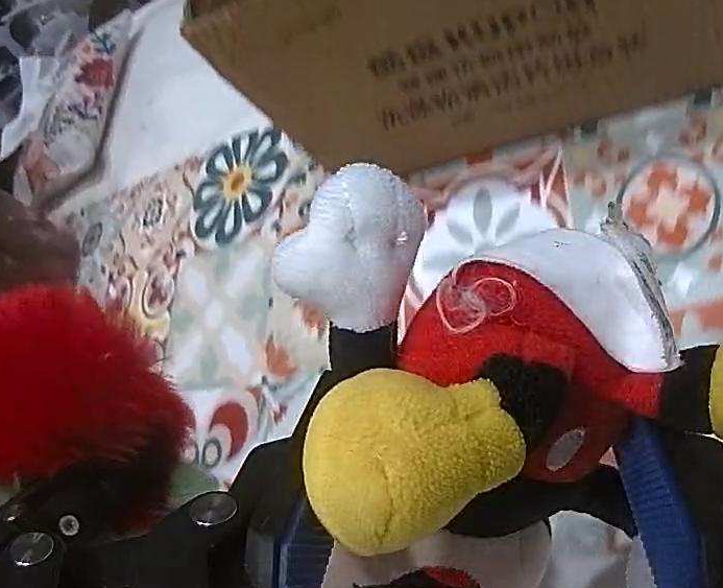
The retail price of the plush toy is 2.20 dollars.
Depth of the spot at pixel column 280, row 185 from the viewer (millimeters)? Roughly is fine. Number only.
424
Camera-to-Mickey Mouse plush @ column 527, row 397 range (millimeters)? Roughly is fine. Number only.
91
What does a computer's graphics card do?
It processes and produces the images shown on the screen.
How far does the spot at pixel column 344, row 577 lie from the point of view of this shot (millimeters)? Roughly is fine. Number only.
115
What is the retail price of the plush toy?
2.20 dollars
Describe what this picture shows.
A plush toy with red, black, white and yellow parts is at the gripper above a colorful patterned surface, with a printed brown box behind it and something red and fluffy to the left.
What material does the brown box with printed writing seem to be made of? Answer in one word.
Cardboard
